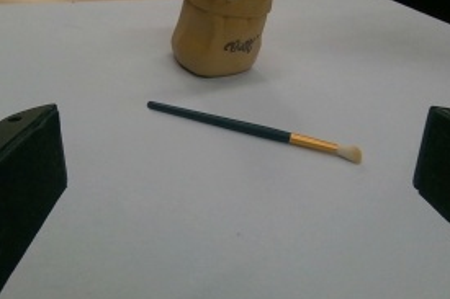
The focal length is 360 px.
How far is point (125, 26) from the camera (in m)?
0.39
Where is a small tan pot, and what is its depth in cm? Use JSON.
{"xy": [218, 31], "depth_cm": 29.8}
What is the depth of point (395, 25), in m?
0.56
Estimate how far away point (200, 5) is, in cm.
29.4
